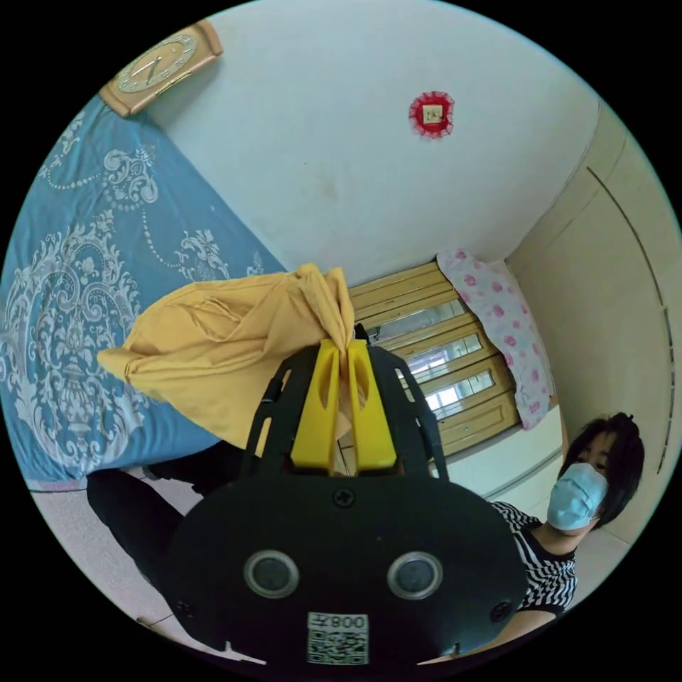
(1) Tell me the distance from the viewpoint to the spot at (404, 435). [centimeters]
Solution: Depth: 6.9 centimeters.
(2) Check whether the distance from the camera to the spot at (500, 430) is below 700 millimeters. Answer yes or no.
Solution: No
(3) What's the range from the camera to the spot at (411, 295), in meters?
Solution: It's about 1.925 meters away.
